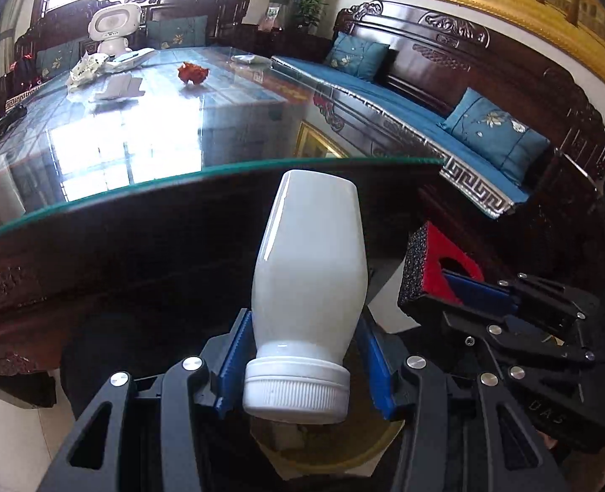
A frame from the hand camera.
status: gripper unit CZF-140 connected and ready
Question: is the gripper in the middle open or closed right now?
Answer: it's partly open, with its jaws closed around something.

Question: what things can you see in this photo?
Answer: there's a white bottle, gripper jaws, a glass-topped table, a carved wooden bench with blue cushions, a crumpled reddish-orange thing and some pale crumpled stuff.

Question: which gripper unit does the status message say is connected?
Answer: the connected unit is CZF-140.

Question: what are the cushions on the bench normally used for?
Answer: leaning back on comfortably

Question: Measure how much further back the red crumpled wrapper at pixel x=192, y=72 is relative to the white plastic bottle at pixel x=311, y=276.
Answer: In this image, the red crumpled wrapper at pixel x=192, y=72 is behind the white plastic bottle at pixel x=311, y=276 by roughly 25.9 centimetres.

